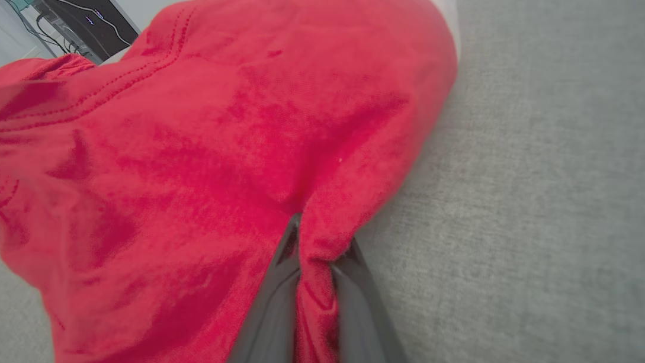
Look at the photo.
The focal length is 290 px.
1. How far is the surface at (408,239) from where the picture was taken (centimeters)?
about 8.2 centimeters
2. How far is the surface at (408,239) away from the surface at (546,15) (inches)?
about 4.2 inches
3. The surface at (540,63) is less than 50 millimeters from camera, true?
no
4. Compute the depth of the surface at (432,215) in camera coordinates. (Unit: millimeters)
about 83 millimeters
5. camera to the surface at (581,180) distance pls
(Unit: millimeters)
about 74 millimeters
